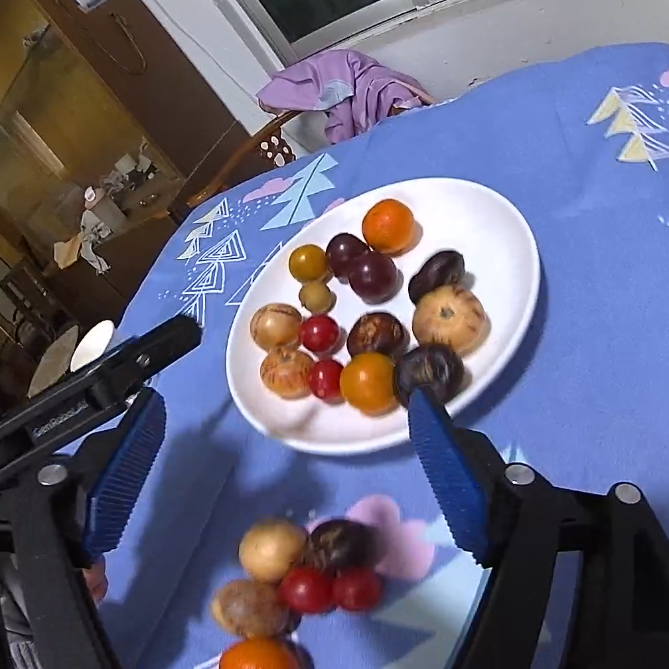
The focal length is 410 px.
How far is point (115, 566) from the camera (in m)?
0.283
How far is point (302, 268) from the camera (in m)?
0.371
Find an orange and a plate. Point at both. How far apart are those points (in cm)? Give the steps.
Orange: pixel (387, 225), depth ≈ 33.3 cm
Plate: pixel (460, 216), depth ≈ 32.0 cm
Offset across the image ≈ 6.3 cm
Depth offset = 33.3 − 32.0 = 1.3 cm
Distance = √(offset across the image² + depth offset²) = √(6.3² + 1.3²) = 6.4 cm
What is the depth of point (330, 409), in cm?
27.9
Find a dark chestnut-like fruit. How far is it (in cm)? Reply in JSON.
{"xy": [376, 332], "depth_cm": 27.4}
